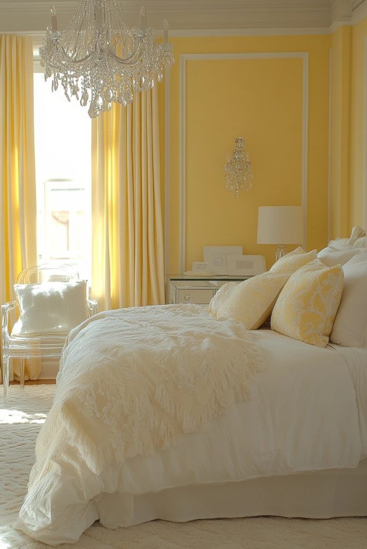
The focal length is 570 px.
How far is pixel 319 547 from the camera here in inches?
84.6

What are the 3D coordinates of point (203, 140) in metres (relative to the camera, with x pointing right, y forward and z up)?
(0.18, 4.97, 1.17)

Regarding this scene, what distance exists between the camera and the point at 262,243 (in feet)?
15.2

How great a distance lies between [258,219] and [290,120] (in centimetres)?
93

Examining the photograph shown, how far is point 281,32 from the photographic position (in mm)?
4858

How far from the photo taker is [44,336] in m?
4.28

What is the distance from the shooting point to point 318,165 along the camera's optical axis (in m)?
4.96

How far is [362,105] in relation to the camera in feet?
14.2

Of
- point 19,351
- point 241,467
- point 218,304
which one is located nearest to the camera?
point 241,467

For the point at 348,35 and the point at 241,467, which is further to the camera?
the point at 348,35

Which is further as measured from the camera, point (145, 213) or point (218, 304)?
point (145, 213)

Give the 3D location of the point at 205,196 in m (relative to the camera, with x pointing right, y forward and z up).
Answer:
(0.19, 5.00, 0.68)

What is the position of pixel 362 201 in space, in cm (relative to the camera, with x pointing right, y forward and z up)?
(136, 434, 56)

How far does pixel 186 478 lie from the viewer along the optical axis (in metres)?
2.19

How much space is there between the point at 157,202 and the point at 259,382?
2.88m

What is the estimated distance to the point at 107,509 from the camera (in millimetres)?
2259

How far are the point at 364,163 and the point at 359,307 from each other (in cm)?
211

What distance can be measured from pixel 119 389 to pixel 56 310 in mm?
2355

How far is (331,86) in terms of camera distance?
4869mm

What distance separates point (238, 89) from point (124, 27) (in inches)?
77.2

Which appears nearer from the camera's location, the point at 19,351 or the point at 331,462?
the point at 331,462

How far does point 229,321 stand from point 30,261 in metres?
2.66

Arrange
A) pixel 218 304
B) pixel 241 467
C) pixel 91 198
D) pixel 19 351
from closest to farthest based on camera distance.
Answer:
pixel 241 467 → pixel 218 304 → pixel 19 351 → pixel 91 198
